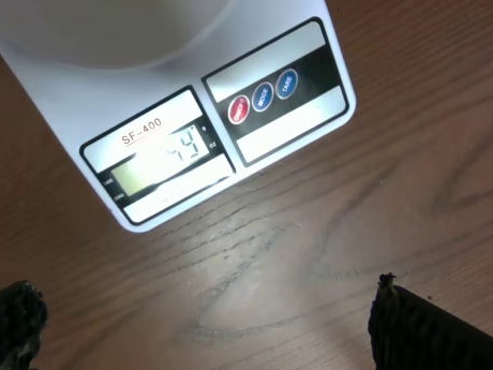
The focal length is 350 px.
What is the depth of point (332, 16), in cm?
19.6
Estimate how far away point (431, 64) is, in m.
0.210
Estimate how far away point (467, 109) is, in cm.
22.1
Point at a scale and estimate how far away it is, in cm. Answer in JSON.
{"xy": [170, 127], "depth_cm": 18.3}
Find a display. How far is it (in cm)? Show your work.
Location: (168, 156)
Endpoints: (119, 183), (201, 138)
Size in the image = √((201 - 119)² + (183 - 138)²) = 94 px
Physical size ≈ 5.1 cm
Depth = focal length × physical size / size in the image = 350 × 5.1 / 94 = 19.0 cm
